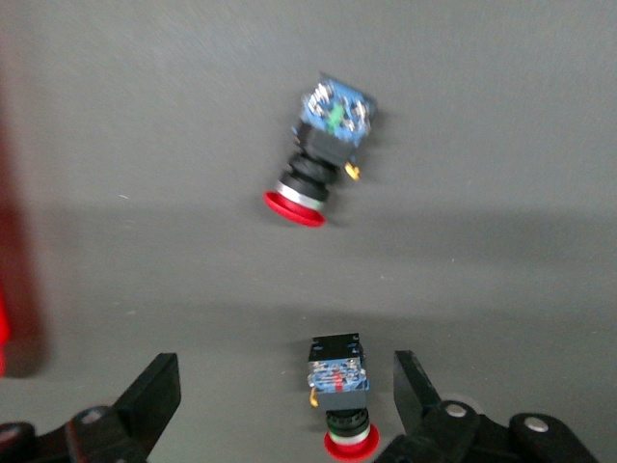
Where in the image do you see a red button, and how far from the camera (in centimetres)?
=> (338, 394), 23.9 centimetres
